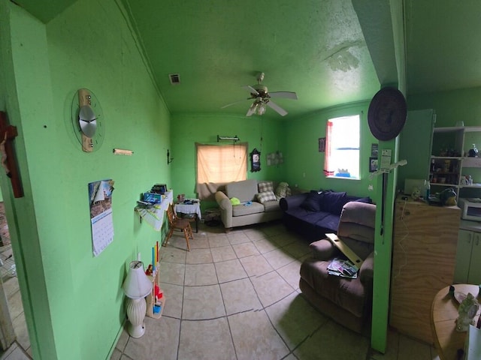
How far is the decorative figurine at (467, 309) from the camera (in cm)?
78.2
